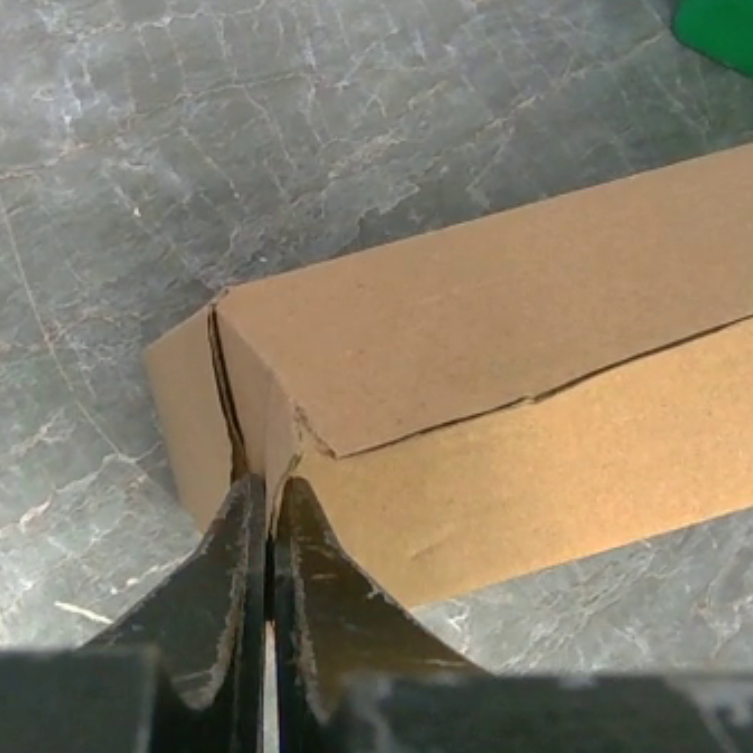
distance left right from fingers to the green tray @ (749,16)? I need it in cm.
19.1 centimeters right

If we only count the gripper's forward direction, how far is the green tray from the fingertips? I need it in cm.
about 25.7 centimeters

